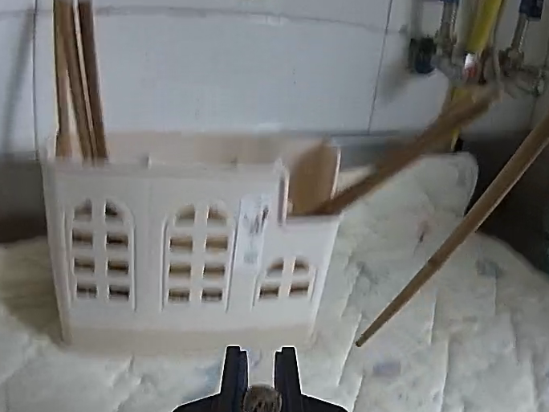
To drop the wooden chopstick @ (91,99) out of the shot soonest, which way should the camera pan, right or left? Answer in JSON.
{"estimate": "right"}

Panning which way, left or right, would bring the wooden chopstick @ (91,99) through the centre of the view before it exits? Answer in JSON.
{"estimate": "left"}

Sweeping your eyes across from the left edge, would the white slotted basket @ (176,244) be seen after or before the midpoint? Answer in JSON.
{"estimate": "before"}

